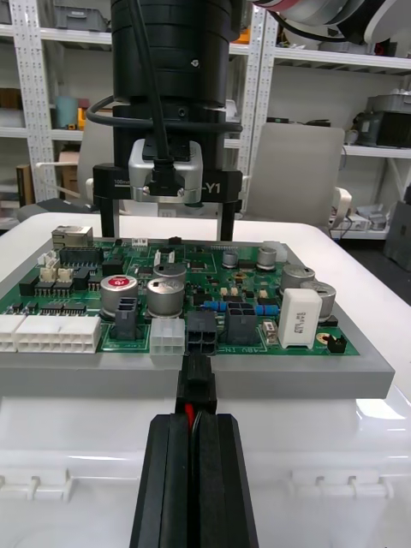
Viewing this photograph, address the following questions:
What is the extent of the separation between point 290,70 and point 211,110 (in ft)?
9.131

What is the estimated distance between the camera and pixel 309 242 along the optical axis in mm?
750

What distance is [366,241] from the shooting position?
2843mm

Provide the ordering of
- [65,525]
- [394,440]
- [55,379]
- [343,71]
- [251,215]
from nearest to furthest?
[55,379], [394,440], [65,525], [251,215], [343,71]

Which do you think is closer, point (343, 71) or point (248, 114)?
point (248, 114)

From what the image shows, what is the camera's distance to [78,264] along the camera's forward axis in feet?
0.726

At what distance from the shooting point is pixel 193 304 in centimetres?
17.1

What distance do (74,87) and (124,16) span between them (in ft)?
8.866

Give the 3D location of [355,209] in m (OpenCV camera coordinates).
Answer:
(1.338, -0.555, 2.924)

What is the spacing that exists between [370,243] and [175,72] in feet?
9.887

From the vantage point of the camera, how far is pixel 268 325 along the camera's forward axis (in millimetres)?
153

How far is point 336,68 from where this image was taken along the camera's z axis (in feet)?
8.053

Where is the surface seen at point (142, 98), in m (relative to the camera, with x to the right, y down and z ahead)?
(-0.043, -0.126, 0.240)

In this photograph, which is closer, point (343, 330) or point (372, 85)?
point (343, 330)

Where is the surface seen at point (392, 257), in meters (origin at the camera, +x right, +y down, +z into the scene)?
(1.490, -0.121, 2.619)

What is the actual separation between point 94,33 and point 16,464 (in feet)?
8.236

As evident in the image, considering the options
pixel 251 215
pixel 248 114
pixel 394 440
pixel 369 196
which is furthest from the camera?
pixel 369 196

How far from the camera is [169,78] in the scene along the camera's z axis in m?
0.216

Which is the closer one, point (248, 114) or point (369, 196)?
point (248, 114)

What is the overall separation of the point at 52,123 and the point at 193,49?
254.3cm

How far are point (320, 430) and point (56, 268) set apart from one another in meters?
0.174

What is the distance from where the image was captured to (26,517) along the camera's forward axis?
0.579 feet

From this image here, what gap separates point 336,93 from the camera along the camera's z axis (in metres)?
2.628
